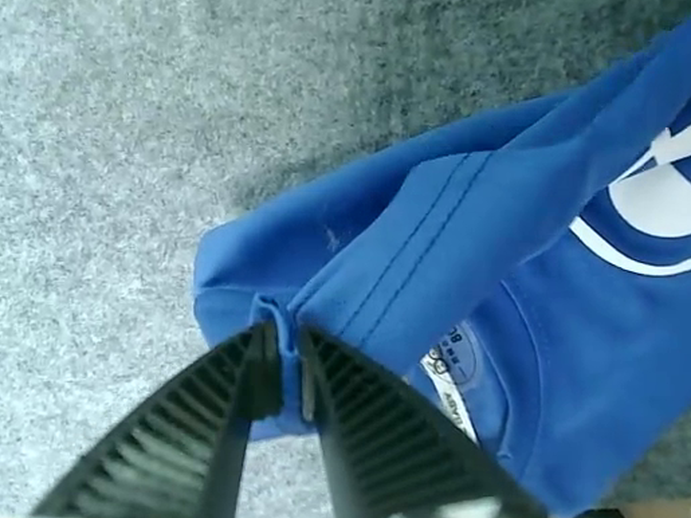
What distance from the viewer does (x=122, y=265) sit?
0.240m

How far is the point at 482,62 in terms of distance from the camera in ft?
0.682

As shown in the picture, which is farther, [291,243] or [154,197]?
[154,197]

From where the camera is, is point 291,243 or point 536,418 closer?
point 291,243

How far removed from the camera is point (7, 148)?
23.0cm

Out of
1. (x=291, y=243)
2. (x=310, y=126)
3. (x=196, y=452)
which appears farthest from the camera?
(x=310, y=126)

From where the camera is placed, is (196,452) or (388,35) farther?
(388,35)

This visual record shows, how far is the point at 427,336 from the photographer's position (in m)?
0.149

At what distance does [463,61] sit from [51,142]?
0.514ft

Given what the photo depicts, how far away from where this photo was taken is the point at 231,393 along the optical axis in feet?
0.346

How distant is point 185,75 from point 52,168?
66mm

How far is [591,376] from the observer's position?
8.81 inches

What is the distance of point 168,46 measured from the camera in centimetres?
21.3

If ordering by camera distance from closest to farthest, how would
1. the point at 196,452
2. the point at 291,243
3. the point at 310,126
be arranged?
the point at 196,452 → the point at 291,243 → the point at 310,126

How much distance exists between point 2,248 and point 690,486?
290 mm

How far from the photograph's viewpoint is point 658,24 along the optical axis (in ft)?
0.657

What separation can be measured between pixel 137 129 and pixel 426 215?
0.412 ft

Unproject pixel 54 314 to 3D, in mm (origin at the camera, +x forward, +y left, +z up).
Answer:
(250, 122, -23)

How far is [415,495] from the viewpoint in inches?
3.38

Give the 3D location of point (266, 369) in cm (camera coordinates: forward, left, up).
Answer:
(12.1, 1.6, -2.2)

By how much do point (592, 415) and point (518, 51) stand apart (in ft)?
0.432

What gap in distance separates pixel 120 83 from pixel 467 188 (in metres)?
0.138

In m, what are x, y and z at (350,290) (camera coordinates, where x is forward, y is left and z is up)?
(0.150, -0.001, -0.008)
